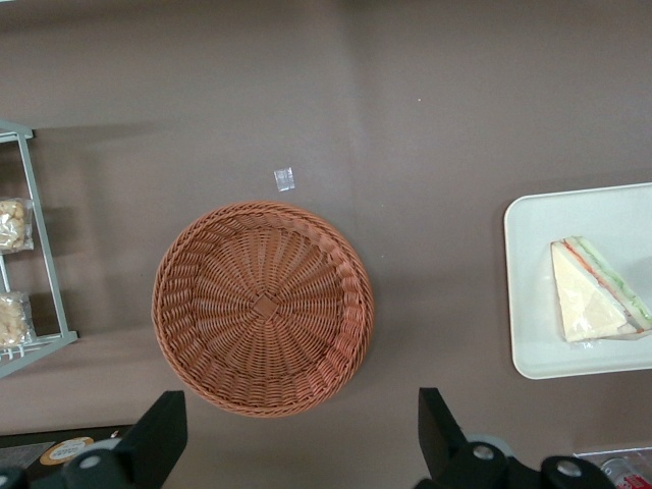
1. Tell me the along-axis distance from the gripper's tips to the reddish-brown wicker basket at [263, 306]. Give it in millimetres. A rough figure will do.
394
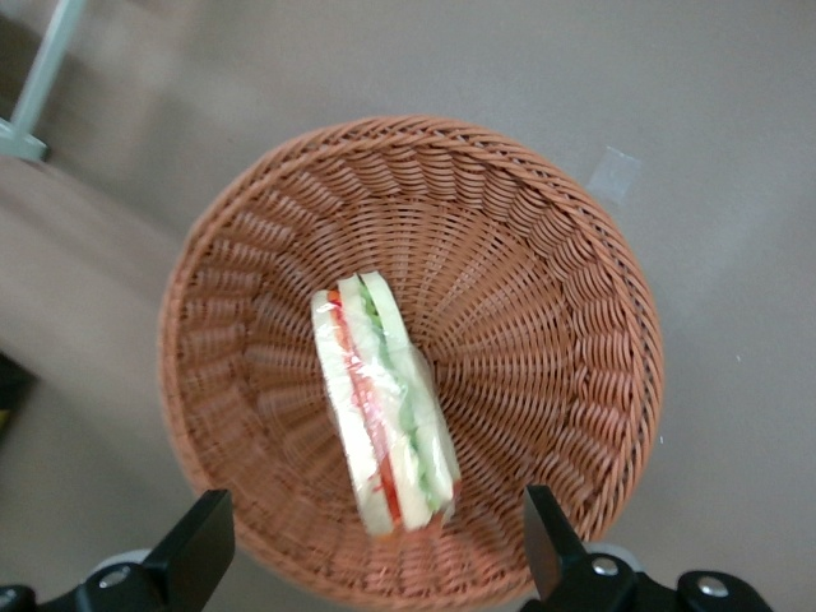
2. Tell me the along-axis distance from the gripper's tips to the sandwich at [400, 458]. Give it in millimetres. A rough figure will do.
63
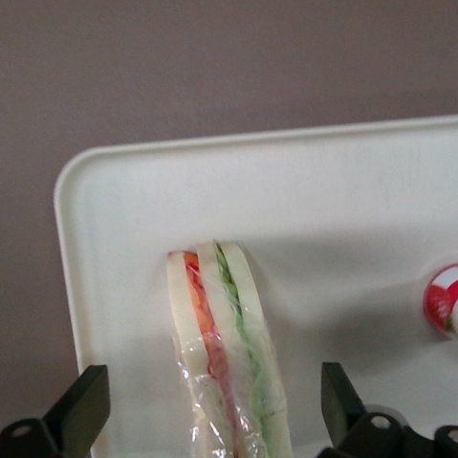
3. Tell me the along-axis distance from the gripper's tips to the tray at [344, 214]. Give it in millimetres. A rough figure will do.
83
